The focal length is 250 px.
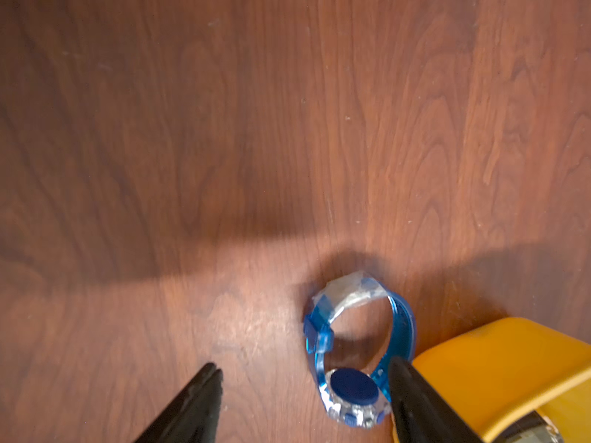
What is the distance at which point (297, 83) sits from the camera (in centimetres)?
12.5

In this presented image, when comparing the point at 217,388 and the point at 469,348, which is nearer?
the point at 217,388

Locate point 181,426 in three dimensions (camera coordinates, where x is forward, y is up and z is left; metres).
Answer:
(0.062, -0.047, 0.028)

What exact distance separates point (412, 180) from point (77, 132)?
16.9 cm

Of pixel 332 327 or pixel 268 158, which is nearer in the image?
pixel 268 158

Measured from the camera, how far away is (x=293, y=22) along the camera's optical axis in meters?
0.120

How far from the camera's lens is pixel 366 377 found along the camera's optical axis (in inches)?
6.08

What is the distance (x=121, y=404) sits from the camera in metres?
0.135

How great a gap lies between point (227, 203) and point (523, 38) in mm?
206

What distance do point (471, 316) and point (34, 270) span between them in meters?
0.266

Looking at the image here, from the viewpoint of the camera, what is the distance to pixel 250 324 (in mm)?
143

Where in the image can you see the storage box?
[535, 368]

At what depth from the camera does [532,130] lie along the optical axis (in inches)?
6.55

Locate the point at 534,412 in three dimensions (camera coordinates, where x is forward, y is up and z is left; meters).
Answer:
(0.187, -0.145, -0.194)

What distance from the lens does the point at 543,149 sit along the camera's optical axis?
0.172m

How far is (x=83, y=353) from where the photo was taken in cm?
12.6

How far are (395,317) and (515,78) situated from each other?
0.165 meters

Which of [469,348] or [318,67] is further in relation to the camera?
[469,348]

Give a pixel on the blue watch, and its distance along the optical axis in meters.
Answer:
(354,390), 0.144 meters
